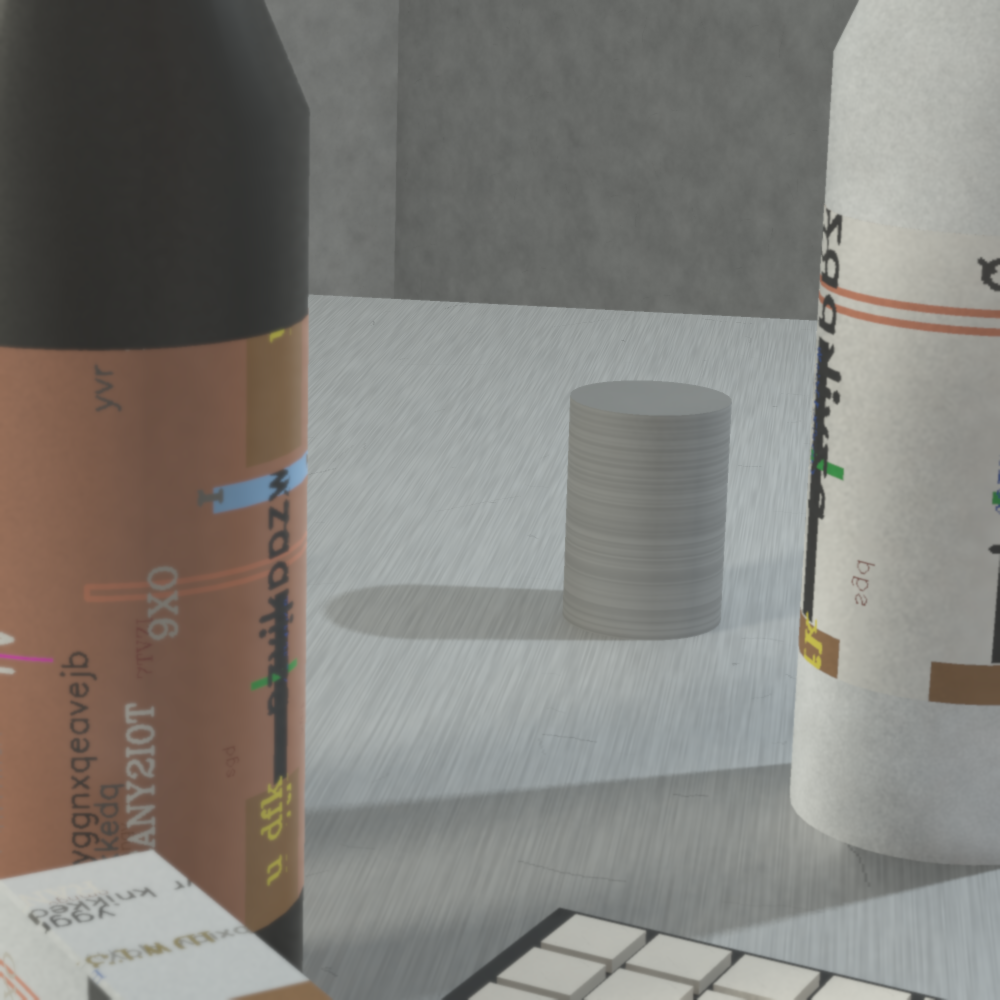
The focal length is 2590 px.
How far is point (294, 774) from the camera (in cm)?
47.7
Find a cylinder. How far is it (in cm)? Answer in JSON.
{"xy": [646, 509], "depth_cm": 76.5}
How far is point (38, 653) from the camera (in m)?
0.441
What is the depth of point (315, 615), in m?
0.791
